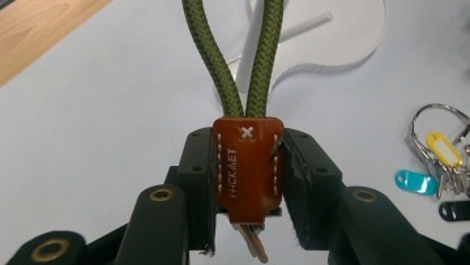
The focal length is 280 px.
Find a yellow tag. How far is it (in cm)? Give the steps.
Position in the image: (441, 148)
Edge pixels: (429, 133), (458, 166)
Size in the image = √((458 - 429)² + (166 - 133)²) = 44 px
Physical size ≈ 4.7 cm
Distance = focal length × physical size / size in the image = 280 × 4.7 / 44 = 29.9 cm
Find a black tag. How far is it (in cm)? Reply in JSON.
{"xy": [454, 210], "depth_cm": 29.9}
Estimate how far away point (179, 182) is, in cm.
7.7
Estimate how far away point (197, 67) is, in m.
0.304
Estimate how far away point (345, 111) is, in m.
0.315
